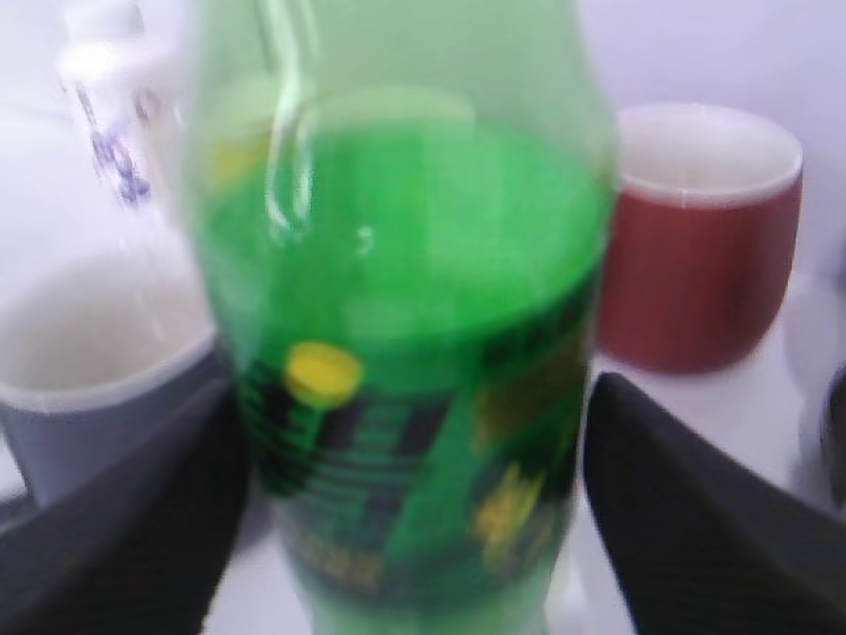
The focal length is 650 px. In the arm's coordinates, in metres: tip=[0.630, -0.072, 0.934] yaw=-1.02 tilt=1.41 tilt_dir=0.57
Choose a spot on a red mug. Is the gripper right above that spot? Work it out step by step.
Red mug: at (701, 238)
Going straight down, the gripper lands at: (444, 629)
Error right in the image ≈ 0.082 m
Error up in the image ≈ 0.079 m
Image right, in the arm's axes = (cos(yaw), sin(yaw)) = (cos(-1.02), sin(-1.02)) = (0.523, -0.852)
Image up, in the arm's axes = (-sin(yaw), cos(yaw)) = (0.852, 0.523)
Move = error right × image right + error up × image up = 0.082 × (0.523, -0.852) + 0.079 × (0.852, 0.523) = (0.110, -0.029) m
Goal = tip + move = (0.630, -0.072) + (0.110, -0.029) = (0.740, -0.101) m
Distance to move = √(0.110² + (-0.029)²) = 0.114 m
Lined up (within 0.02 m)? 0.114 ≥ 0.02, so no
